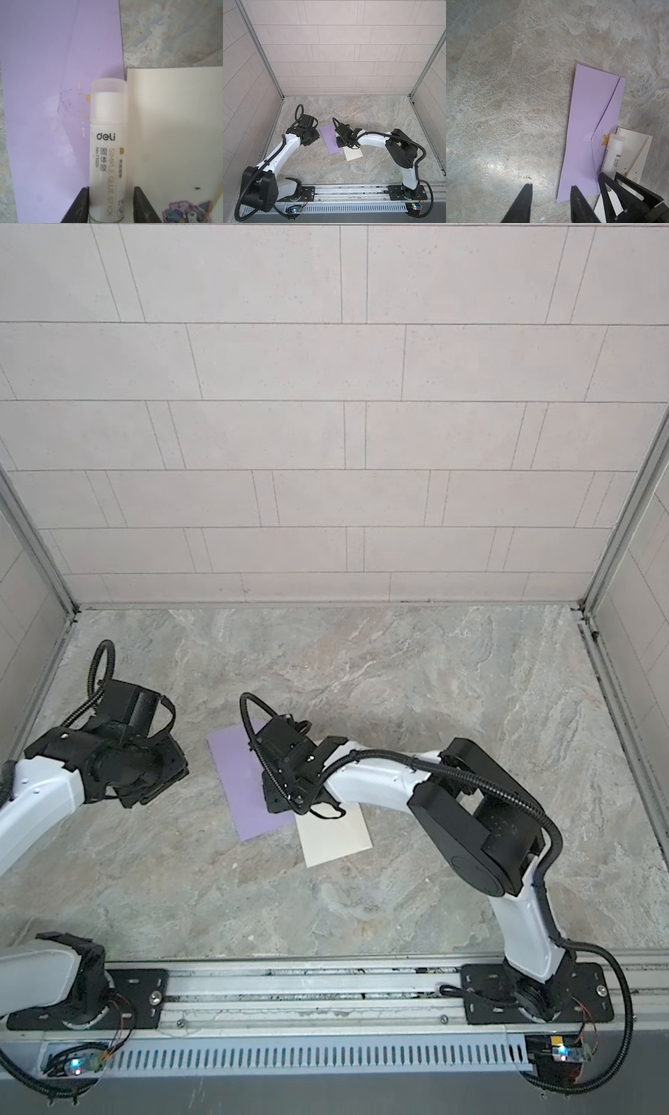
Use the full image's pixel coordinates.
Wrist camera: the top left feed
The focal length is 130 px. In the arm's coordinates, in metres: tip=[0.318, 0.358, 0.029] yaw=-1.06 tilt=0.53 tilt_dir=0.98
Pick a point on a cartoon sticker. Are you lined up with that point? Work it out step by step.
Cartoon sticker: at (187, 213)
Where the gripper would land: (106, 195)
Gap right in the image ≈ 0.057 m
Gap up in the image ≈ -0.010 m
Image right, in the arm's axes = (cos(yaw), sin(yaw)) = (cos(-1.06), sin(-1.06)) = (0.489, -0.872)
Image up, in the arm's axes = (-sin(yaw), cos(yaw)) = (0.872, 0.489)
Move = gap right × image right + gap up × image up = 0.057 × (0.489, -0.872) + (-0.010) × (0.872, 0.489) = (0.019, -0.055) m
Target = tip + move = (0.318, 0.358) + (0.019, -0.055) = (0.337, 0.303) m
Length of the move = √(0.019² + (-0.055)²) = 0.058 m
Lined up (within 0.02 m)? 0.058 ≥ 0.02, so no
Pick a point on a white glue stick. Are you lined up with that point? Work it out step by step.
White glue stick: at (108, 146)
Where the gripper would land: (106, 195)
Gap right in the image ≈ 0.005 m
Gap up in the image ≈ 0.036 m
Image right, in the arm's axes = (cos(yaw), sin(yaw)) = (cos(-1.06), sin(-1.06)) = (0.489, -0.872)
Image up, in the arm's axes = (-sin(yaw), cos(yaw)) = (0.872, 0.489)
Move = gap right × image right + gap up × image up = 0.005 × (0.489, -0.872) + 0.036 × (0.872, 0.489) = (0.034, 0.013) m
Target = tip + move = (0.318, 0.358) + (0.034, 0.013) = (0.352, 0.371) m
Length of the move = √(0.034² + 0.013²) = 0.036 m
Lined up (within 0.02 m)? 0.036 ≥ 0.02, so no
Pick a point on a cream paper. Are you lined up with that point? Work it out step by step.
Cream paper: at (199, 127)
Where the gripper would land: (106, 195)
Gap right in the image ≈ 0.064 m
Gap up in the image ≈ 0.047 m
Image right, in the arm's axes = (cos(yaw), sin(yaw)) = (cos(-1.06), sin(-1.06)) = (0.489, -0.872)
Image up, in the arm's axes = (-sin(yaw), cos(yaw)) = (0.872, 0.489)
Move = gap right × image right + gap up × image up = 0.064 × (0.489, -0.872) + 0.047 × (0.872, 0.489) = (0.072, -0.033) m
Target = tip + move = (0.318, 0.358) + (0.072, -0.033) = (0.390, 0.325) m
Length of the move = √(0.072² + (-0.033)²) = 0.079 m
Lined up (within 0.02 m)? 0.079 ≥ 0.02, so no
